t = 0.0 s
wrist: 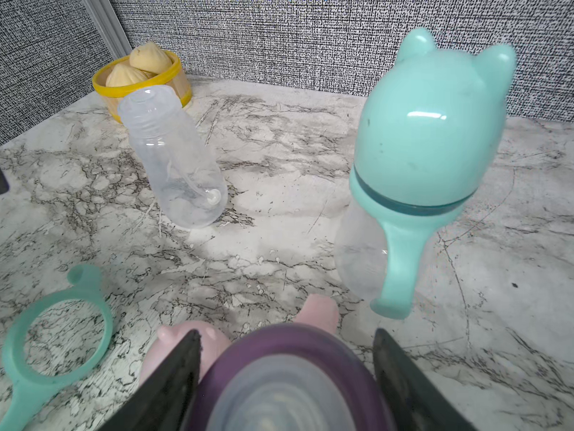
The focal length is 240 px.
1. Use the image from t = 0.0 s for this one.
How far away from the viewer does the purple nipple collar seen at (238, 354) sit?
I'd estimate 77 mm.
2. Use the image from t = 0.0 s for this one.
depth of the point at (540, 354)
About 193 mm.
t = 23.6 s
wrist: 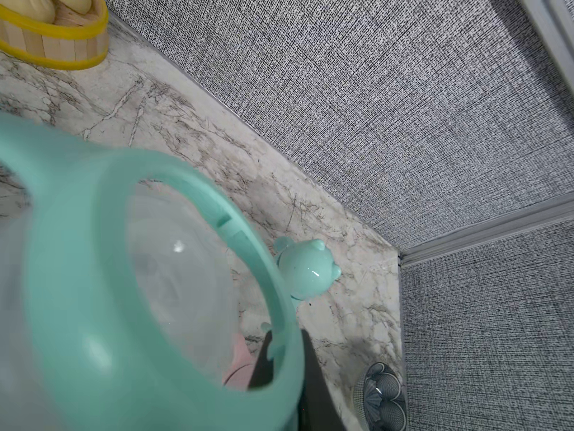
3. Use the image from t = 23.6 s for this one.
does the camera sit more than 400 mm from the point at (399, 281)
Yes
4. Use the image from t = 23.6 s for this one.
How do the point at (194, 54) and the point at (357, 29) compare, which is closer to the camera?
The point at (357, 29) is closer to the camera.
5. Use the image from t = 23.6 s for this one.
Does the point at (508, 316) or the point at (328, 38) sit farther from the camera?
The point at (508, 316).
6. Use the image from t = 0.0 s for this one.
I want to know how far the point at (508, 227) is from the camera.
Roughly 263 mm.
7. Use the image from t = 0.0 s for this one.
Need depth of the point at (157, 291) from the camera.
I'd estimate 255 mm.
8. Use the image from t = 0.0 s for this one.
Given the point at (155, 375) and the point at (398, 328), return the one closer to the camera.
The point at (155, 375) is closer to the camera.
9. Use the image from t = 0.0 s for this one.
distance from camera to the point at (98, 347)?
Close to 215 mm.
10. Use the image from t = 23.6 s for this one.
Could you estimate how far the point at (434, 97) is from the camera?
Maybe 443 mm.
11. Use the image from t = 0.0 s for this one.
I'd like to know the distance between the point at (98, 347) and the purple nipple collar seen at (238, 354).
Best guess: 215 mm.
